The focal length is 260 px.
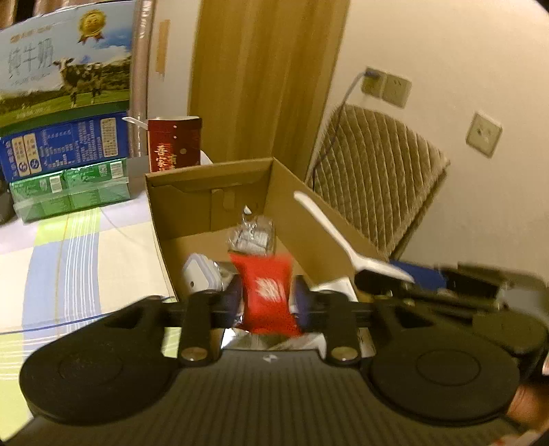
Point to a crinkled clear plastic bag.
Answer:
(252, 237)

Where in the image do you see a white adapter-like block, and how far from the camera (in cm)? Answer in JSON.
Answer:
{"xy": [199, 274], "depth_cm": 30.2}

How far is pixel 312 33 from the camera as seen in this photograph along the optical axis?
65.8 centimetres

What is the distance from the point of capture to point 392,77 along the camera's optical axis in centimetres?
62.3

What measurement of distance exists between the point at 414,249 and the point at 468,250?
18.5cm

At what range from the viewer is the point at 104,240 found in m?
0.378

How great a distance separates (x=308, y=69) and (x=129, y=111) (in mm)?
609

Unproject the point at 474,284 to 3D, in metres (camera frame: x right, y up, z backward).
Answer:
(0.152, -0.049, -0.140)

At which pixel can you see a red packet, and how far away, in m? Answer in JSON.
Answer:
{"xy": [271, 295], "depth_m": 0.142}

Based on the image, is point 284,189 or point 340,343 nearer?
point 340,343

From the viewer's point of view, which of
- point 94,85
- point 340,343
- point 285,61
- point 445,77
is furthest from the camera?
point 285,61

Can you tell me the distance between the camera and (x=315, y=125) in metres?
0.915

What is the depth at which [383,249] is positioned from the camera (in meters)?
0.697

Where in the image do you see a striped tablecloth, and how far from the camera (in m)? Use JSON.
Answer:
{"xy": [69, 261], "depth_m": 0.324}

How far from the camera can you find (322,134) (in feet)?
3.018

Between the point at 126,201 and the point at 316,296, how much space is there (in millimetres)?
484

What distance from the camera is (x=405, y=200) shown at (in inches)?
24.72

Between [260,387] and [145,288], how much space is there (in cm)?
33.6

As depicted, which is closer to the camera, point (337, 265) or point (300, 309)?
point (300, 309)

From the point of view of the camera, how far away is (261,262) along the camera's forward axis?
0.157 meters

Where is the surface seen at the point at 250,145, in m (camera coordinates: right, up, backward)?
(-0.061, 0.241, -0.814)
